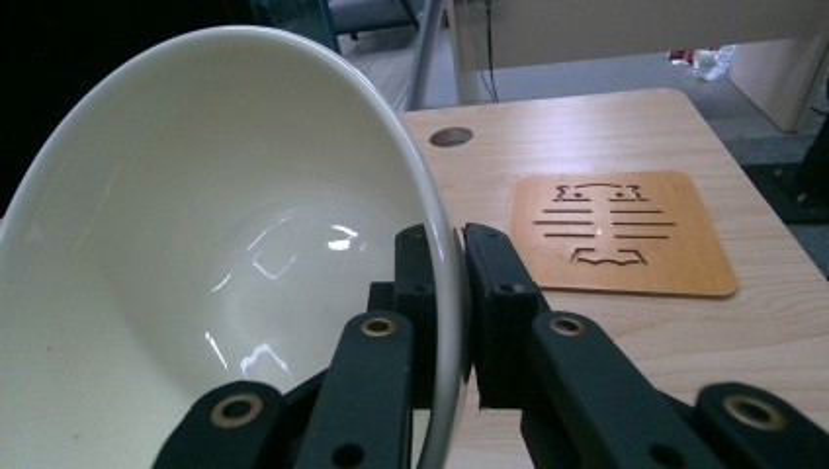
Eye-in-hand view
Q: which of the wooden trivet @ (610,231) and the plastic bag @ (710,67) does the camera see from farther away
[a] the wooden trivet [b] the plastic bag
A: b
